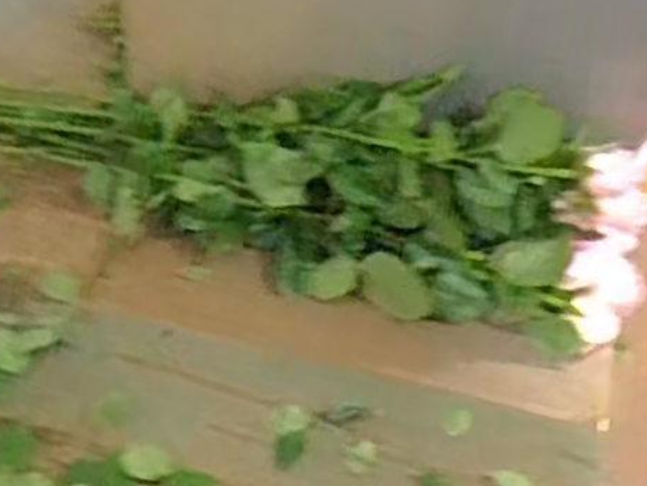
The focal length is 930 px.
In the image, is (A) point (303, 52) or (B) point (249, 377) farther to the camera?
(A) point (303, 52)

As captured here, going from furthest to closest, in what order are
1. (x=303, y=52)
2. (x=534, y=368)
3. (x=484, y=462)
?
(x=303, y=52)
(x=534, y=368)
(x=484, y=462)

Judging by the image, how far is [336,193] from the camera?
829 millimetres

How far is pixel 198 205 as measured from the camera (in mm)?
846

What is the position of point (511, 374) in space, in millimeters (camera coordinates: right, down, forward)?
(154, 108, 762)

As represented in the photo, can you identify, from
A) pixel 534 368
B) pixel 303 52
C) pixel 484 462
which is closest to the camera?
pixel 484 462

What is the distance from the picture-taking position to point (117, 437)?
690 mm

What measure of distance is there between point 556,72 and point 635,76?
7.0 cm

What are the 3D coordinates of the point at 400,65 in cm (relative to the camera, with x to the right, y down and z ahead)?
(7.3, -16.8, 89.0)

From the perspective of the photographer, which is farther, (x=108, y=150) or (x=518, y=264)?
(x=108, y=150)

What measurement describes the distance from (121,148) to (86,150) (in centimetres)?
3.6

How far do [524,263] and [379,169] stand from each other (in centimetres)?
15.1

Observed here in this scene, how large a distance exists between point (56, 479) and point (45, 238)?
26.5 centimetres

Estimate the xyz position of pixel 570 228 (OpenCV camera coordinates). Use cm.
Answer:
(21.9, -1.3, 83.0)

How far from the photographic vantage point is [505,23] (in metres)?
0.825

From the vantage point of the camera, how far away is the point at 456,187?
79.6 centimetres

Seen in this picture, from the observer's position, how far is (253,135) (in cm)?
85.3

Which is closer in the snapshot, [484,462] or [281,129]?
[484,462]

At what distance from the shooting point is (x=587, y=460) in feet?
2.309

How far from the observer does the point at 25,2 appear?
46.42 inches

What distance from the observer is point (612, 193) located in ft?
2.544

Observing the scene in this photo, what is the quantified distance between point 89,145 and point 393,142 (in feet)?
0.995

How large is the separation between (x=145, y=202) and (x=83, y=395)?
203mm
